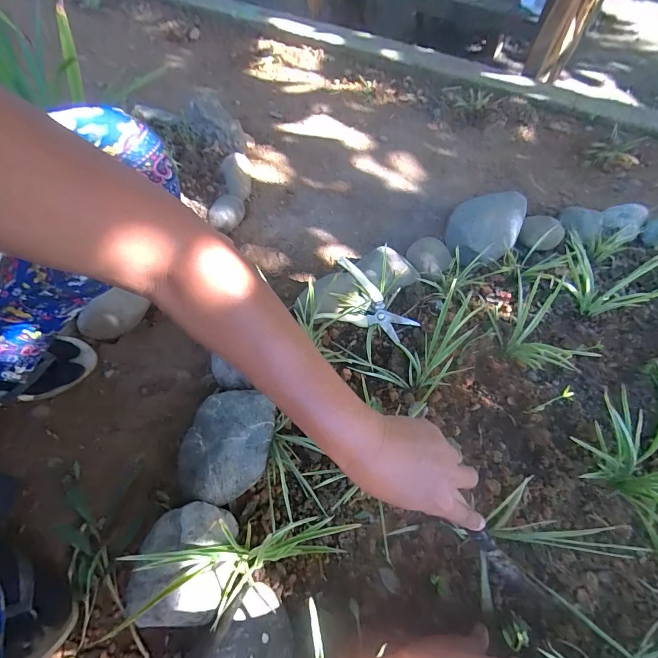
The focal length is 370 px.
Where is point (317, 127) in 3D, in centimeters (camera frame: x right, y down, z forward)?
(-3.3, -58.2, 106.2)

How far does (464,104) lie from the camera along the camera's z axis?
105.8 cm

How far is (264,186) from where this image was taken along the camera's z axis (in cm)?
86.9

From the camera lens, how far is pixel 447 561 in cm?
46.2

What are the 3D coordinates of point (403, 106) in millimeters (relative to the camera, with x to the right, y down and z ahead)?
(226, -677, 1121)

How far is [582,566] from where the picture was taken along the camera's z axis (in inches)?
17.93

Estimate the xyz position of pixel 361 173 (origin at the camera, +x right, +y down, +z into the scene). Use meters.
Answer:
(0.081, -0.389, 0.917)

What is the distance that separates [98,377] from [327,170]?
703mm

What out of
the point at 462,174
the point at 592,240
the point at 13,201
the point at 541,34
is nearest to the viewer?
the point at 13,201

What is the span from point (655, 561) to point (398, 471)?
0.428m

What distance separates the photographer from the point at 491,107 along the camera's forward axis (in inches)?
41.74

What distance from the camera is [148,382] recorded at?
60.1 cm

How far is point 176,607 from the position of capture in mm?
393

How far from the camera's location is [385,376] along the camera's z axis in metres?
0.567

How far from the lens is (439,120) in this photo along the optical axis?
3.489 ft

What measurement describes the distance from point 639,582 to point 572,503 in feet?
0.341

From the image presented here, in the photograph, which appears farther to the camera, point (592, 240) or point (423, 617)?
point (592, 240)

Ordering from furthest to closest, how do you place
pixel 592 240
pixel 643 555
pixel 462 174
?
pixel 462 174 > pixel 592 240 > pixel 643 555

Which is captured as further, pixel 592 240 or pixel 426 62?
pixel 426 62

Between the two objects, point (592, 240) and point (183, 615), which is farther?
point (592, 240)

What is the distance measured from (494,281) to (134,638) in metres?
0.743

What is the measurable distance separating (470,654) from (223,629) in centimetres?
24.9

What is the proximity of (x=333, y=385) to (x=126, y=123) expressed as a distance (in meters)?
0.304
